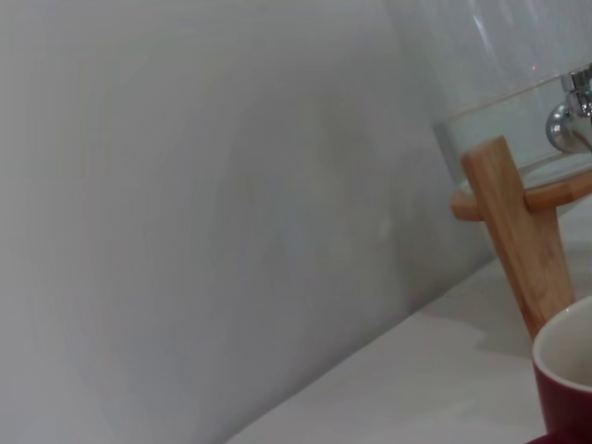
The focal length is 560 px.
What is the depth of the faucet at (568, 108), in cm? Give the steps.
Actual span: about 4.9 cm
Opposite edges: (568, 73), (568, 153)
Apparent span = 153 - 73 = 80 px
Distance from the camera = focal length * actual span / apparent span = 560 * 4.9 / 80 = 34.3 cm
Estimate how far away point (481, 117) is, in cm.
37.0
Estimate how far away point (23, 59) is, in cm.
38.2
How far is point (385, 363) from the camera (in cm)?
44.9
